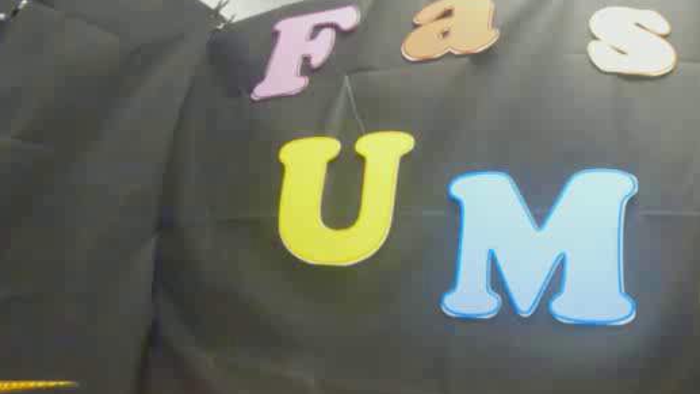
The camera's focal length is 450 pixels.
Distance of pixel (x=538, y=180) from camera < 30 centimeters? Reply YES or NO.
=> NO.
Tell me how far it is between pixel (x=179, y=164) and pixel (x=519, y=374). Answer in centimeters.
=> 98.2 centimeters.
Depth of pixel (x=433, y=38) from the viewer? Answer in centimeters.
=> 89.9 centimeters.
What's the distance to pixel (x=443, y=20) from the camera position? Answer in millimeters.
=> 902 millimeters.
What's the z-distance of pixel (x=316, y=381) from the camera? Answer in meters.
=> 0.818 meters.
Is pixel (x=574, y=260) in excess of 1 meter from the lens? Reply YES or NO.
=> NO.
